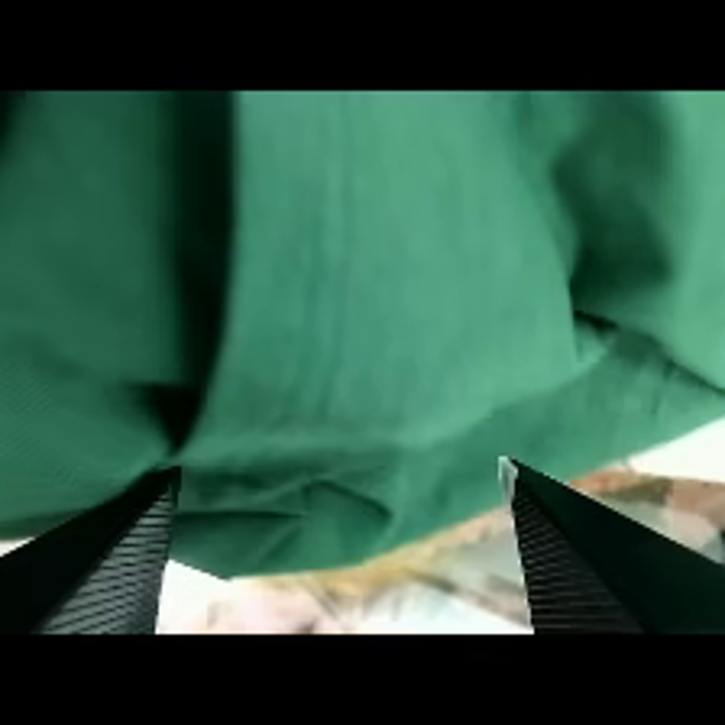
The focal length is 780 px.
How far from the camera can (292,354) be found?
0.14m

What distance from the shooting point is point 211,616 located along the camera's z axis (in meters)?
0.21

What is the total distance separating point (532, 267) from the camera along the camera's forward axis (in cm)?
17.7

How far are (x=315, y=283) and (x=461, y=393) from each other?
5.6 centimetres

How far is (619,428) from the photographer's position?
279 mm

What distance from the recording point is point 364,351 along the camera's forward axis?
0.15m

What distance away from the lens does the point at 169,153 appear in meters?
0.12

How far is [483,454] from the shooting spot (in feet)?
0.81

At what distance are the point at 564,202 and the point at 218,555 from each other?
0.12 metres

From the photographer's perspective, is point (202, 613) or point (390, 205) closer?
point (390, 205)

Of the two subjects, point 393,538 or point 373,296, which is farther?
point 393,538

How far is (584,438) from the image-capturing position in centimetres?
27.1

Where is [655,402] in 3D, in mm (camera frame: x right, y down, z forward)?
(117, 10, 285)

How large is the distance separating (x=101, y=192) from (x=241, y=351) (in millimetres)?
35

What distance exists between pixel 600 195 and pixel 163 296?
0.12 metres

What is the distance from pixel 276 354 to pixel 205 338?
13mm

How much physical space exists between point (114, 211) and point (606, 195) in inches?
5.10

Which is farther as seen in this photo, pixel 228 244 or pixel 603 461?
pixel 603 461

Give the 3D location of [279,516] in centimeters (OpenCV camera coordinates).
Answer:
(-1.5, 3.6, 19.9)

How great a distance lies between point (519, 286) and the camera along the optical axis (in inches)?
6.88

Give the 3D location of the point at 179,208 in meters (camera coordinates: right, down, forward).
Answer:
(-0.025, -0.026, 0.121)
